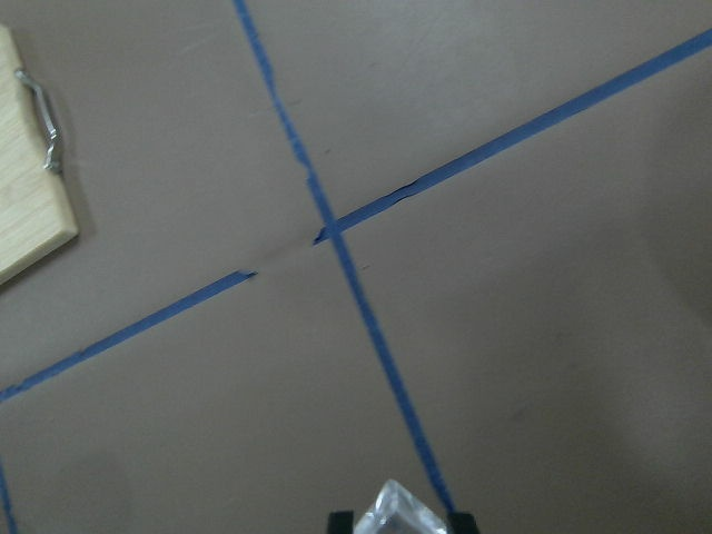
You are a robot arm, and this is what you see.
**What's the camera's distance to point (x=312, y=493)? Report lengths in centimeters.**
38.2cm.

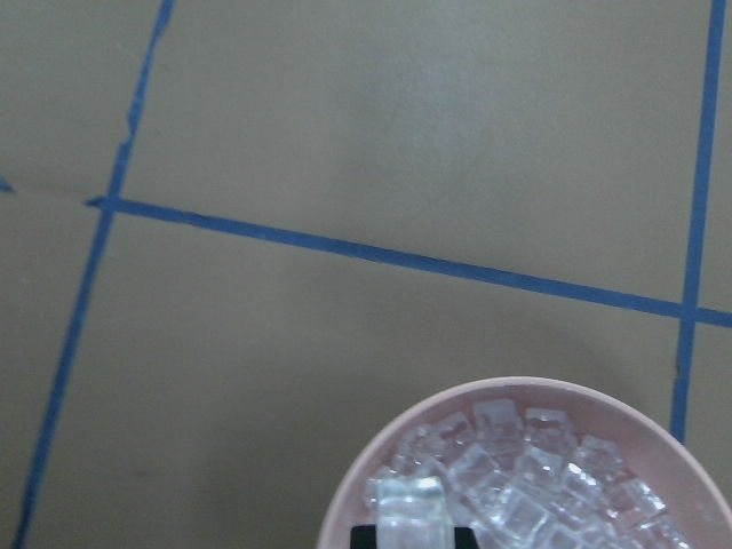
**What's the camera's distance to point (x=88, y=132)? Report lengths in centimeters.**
39.2cm.

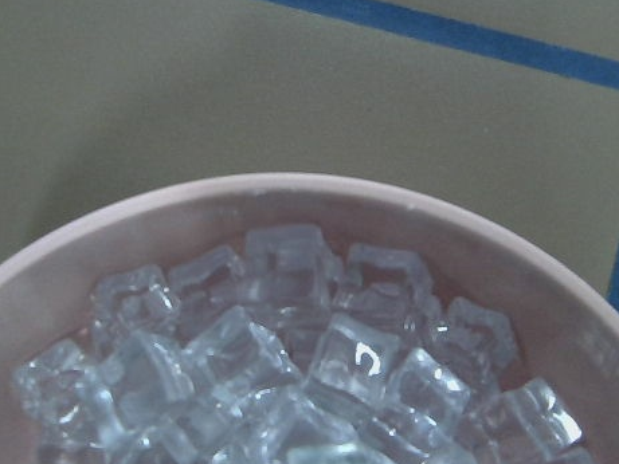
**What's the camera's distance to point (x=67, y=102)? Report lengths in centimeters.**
22.2cm.

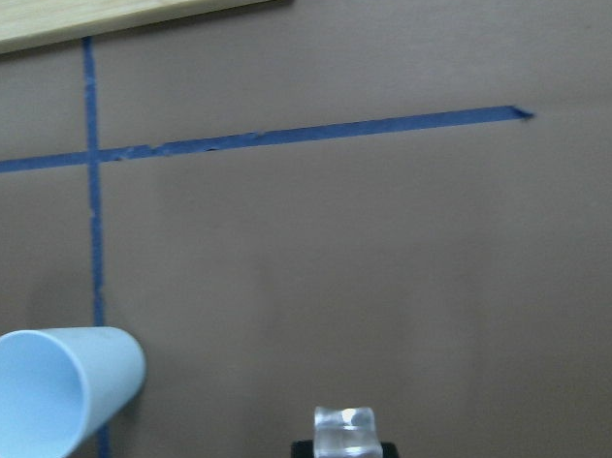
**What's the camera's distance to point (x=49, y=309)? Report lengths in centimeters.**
34.7cm.

